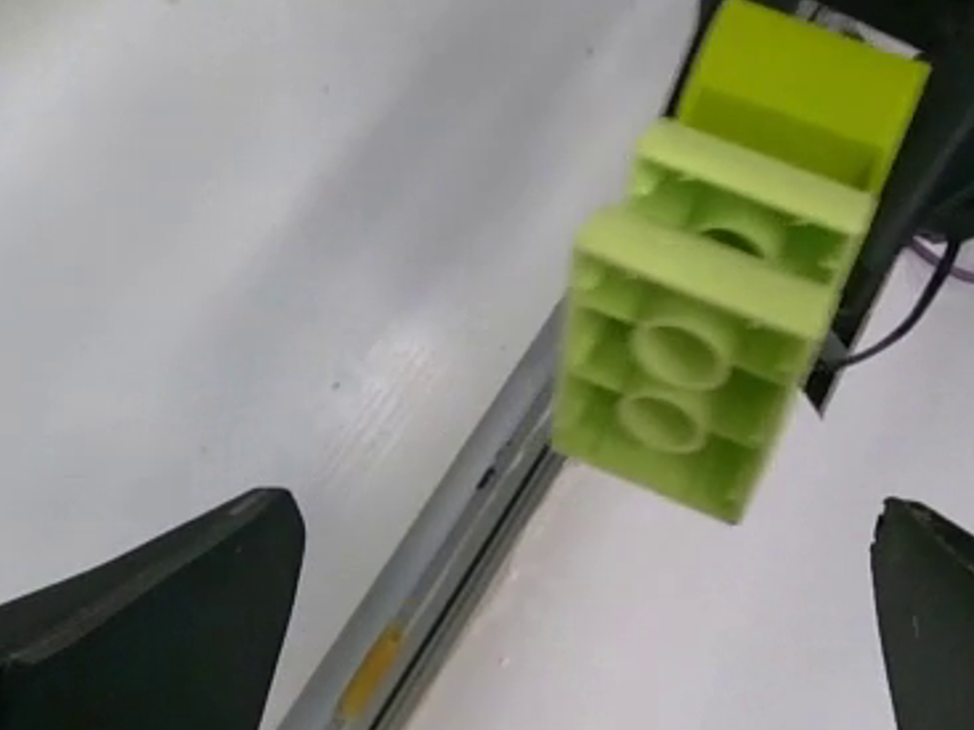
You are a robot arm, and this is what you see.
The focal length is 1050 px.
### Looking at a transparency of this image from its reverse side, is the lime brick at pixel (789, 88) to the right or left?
left

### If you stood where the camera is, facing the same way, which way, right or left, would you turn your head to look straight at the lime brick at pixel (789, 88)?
right

